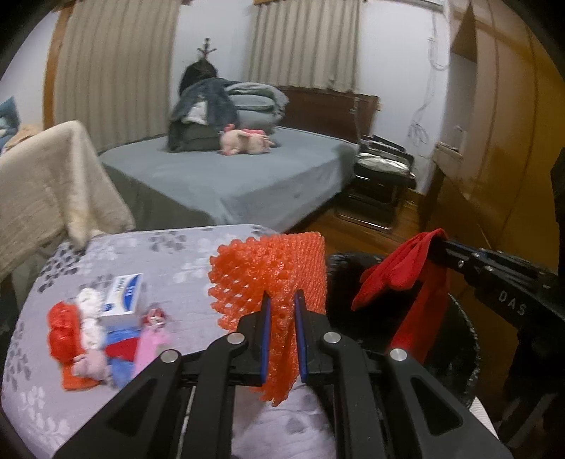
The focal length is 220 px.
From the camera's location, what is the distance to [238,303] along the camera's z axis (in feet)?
0.409

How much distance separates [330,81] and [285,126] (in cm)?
80.5

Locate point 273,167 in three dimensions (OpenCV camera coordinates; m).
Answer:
(-0.045, -0.360, 1.017)

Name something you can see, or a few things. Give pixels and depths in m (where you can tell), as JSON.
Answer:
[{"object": "wooden wardrobe", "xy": [494, 141]}, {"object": "patterned table", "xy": [183, 257], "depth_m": 0.380}, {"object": "black chair", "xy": [381, 176], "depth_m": 1.332}, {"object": "grey bed", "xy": [230, 176], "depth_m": 0.841}, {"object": "black-lined bin", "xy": [455, 335], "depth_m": 0.283}, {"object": "pink plush toy", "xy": [244, 141], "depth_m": 1.156}]

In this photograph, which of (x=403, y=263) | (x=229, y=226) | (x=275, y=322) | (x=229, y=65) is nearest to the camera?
(x=275, y=322)

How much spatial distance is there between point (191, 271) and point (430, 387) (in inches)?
14.66

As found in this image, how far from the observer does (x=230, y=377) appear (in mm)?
61

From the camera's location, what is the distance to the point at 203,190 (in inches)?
28.18

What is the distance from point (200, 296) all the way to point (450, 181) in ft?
4.740

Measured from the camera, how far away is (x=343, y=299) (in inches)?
14.22

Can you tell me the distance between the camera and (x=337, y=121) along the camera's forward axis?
2078 mm

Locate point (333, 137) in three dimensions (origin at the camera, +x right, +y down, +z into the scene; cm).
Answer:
(57.2, -114.6, 216.4)

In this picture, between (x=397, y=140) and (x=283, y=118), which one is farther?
(x=283, y=118)

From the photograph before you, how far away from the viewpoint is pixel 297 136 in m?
1.866

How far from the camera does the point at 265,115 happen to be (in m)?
1.268

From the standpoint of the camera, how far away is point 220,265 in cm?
13.2

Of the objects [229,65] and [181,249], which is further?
[229,65]

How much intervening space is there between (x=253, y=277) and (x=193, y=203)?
64.9 cm
